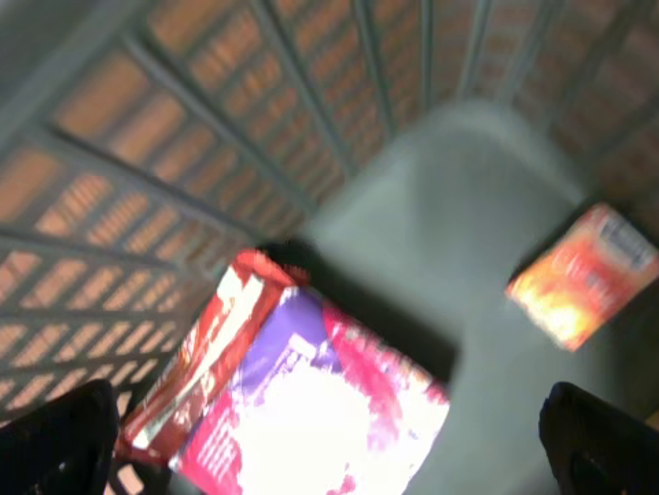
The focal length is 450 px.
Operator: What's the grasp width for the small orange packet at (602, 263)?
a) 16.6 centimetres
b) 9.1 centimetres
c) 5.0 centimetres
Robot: c)
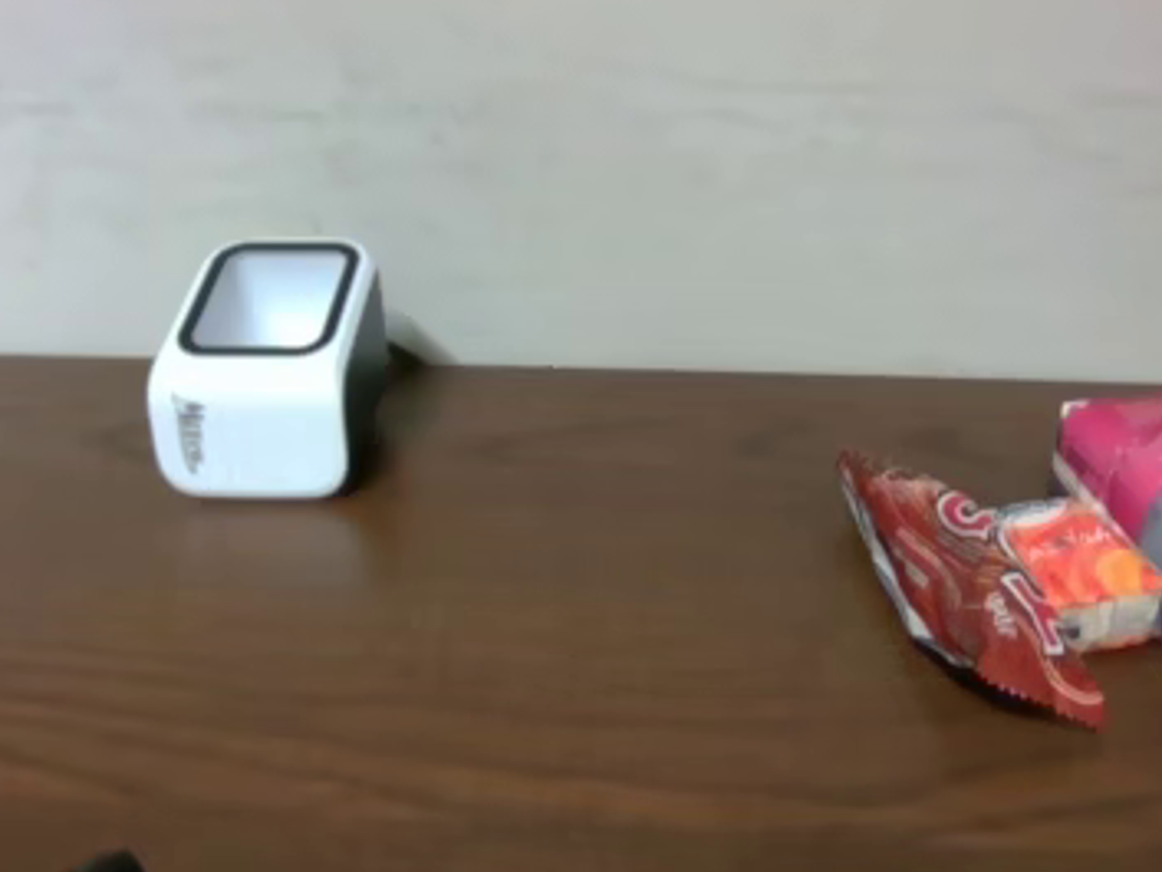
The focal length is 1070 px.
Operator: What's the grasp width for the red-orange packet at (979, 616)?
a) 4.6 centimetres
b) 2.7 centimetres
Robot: a)
